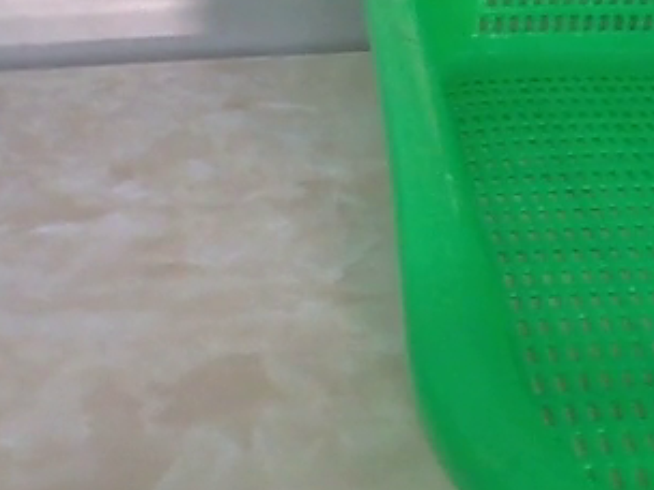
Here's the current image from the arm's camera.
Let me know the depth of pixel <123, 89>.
Pixel <123, 89> sits about 0.401 metres away.
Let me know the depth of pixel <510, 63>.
Pixel <510, 63> sits about 0.389 metres away.
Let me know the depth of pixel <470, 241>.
Pixel <470, 241> sits about 0.159 metres away.
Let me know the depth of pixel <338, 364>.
Pixel <338, 364> sits about 0.261 metres away.
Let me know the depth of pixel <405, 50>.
Pixel <405, 50> sits about 0.210 metres away.
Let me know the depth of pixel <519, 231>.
Pixel <519, 231> sits about 0.306 metres away.
